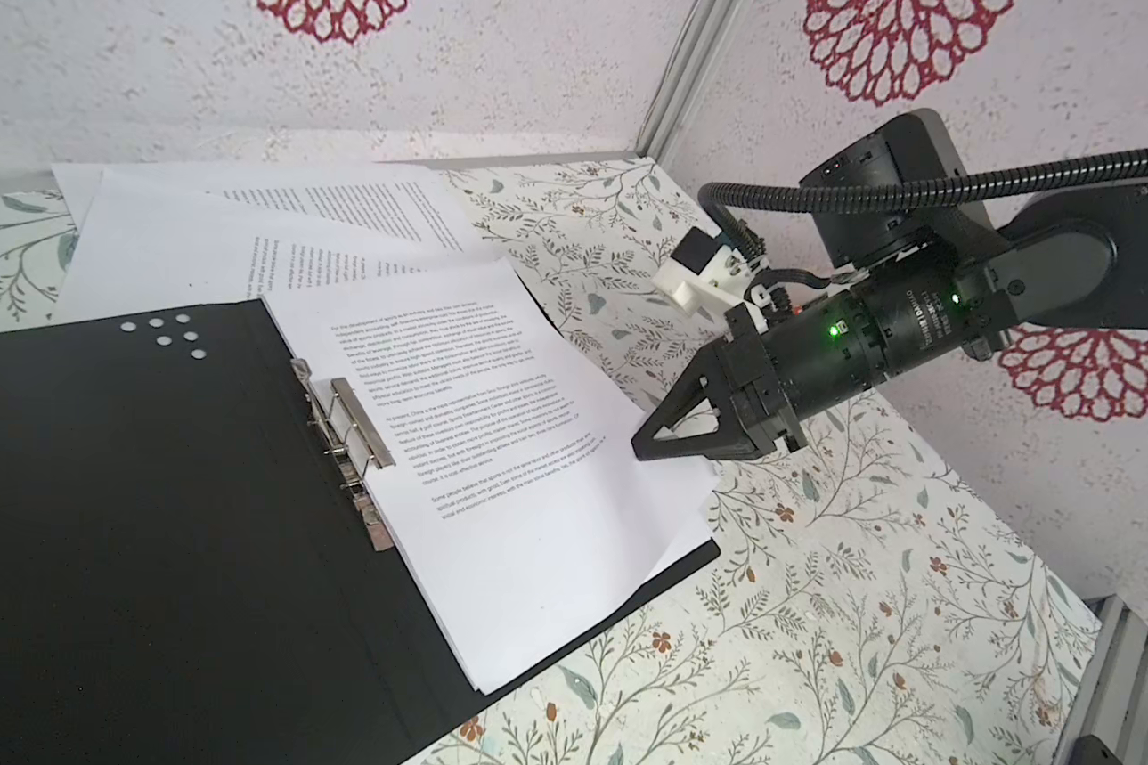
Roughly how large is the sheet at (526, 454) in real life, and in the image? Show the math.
Actual size ~ 29.8 cm
Edge pixels: (429, 273), (611, 612)
Apparent size = sqrt((611 - 429)**2 + (612 - 273)**2) = 385 px
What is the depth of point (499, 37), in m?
0.603
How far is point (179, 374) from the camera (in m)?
0.364
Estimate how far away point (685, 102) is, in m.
0.796
